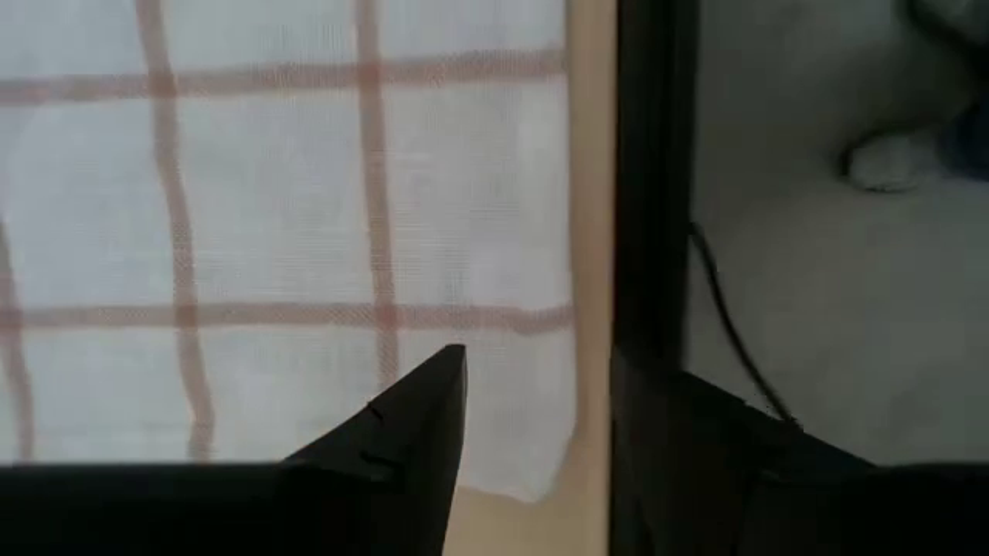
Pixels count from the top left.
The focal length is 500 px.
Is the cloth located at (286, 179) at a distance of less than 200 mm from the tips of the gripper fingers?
yes

